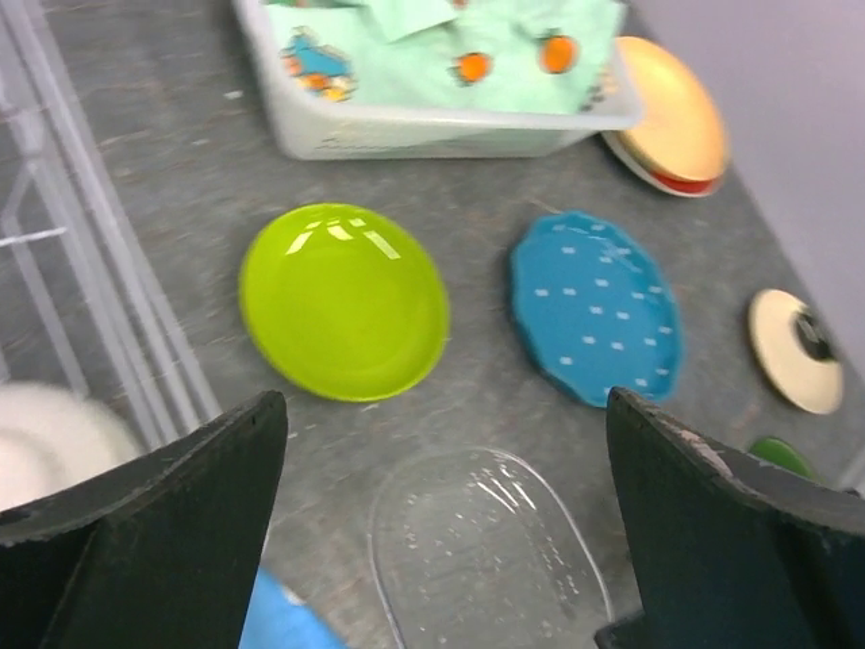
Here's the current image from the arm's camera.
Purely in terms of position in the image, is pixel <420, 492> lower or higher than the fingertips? lower
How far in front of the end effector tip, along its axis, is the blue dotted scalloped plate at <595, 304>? 279 millimeters
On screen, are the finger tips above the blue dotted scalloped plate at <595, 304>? no
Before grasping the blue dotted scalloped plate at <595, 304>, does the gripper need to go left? no
